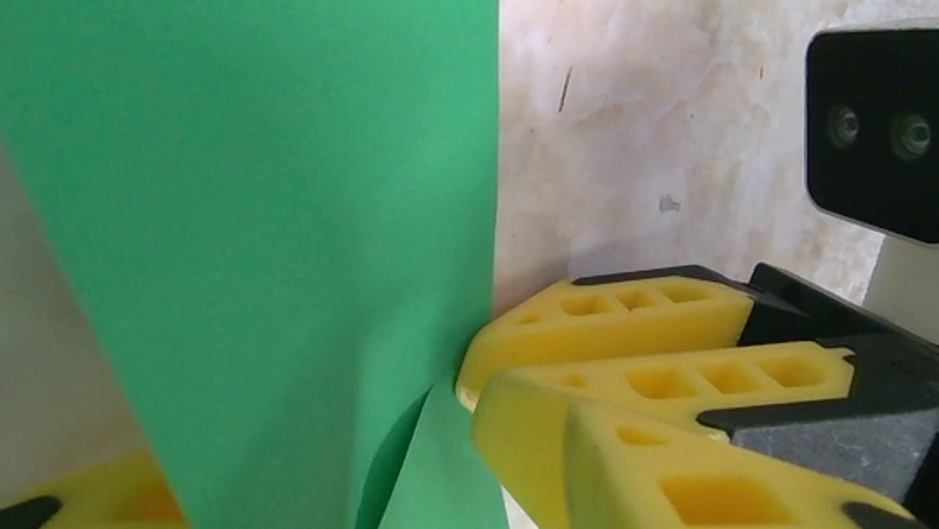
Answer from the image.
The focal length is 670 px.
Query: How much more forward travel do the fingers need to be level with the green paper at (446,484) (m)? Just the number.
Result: 0.02
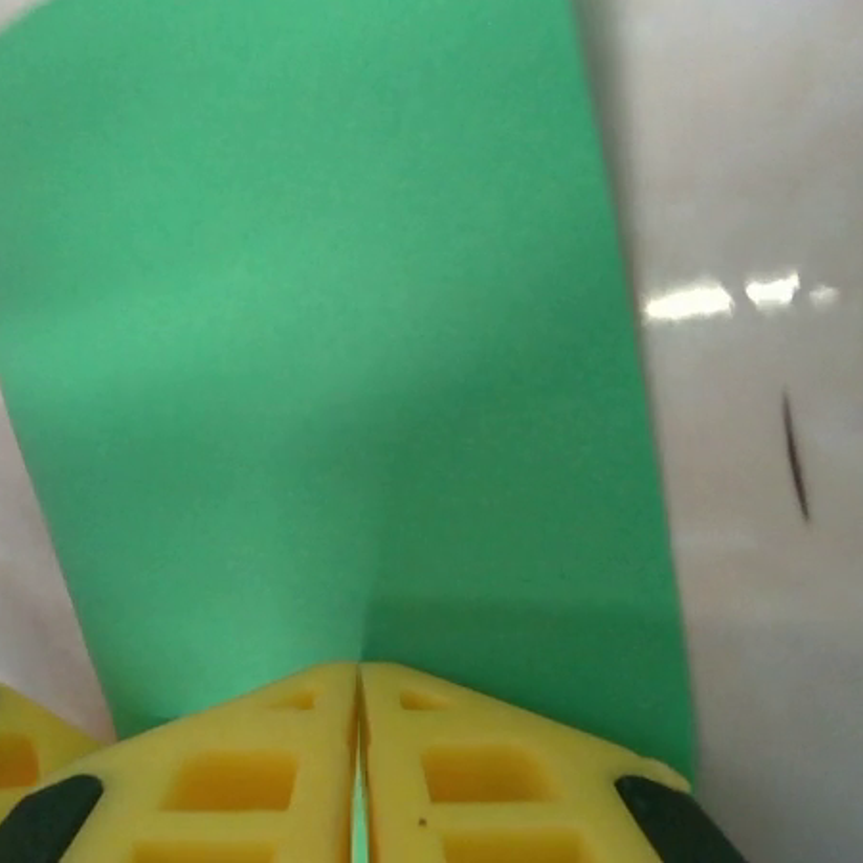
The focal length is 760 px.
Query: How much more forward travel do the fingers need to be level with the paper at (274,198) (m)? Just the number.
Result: 0.02
